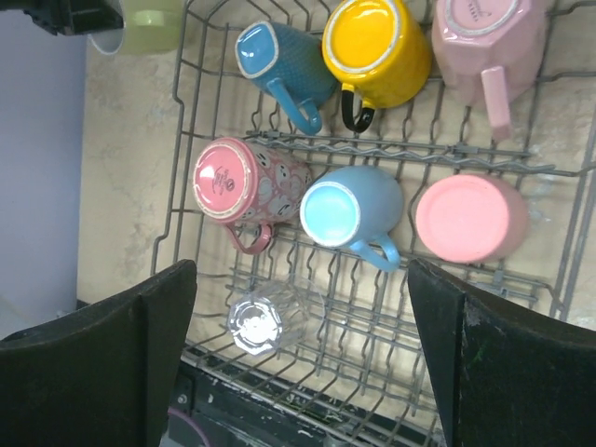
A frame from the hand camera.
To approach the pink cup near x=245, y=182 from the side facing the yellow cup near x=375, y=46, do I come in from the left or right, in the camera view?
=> right
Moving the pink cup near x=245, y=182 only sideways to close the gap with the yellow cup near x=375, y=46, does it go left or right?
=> right
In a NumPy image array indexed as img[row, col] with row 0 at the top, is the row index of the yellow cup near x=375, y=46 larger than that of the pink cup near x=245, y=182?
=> no
